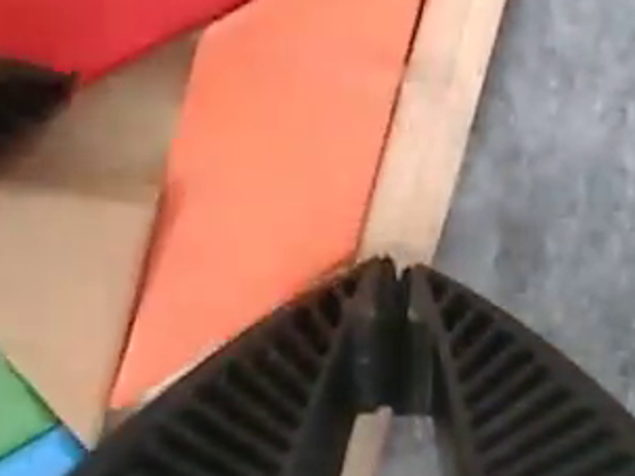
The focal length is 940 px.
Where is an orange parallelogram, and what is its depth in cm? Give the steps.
Location: (283, 141)
Endpoints: (176, 127), (375, 180)
Apparent span = √((375 - 176)² + (180 - 127)²) = 206 px
Physical span ≈ 2.7 cm
Depth = focal length · physical span / apparent span = 940 · 2.7 / 206 = 12.3 cm
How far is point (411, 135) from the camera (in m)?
0.130
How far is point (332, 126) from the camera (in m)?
0.126
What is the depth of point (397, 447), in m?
0.133
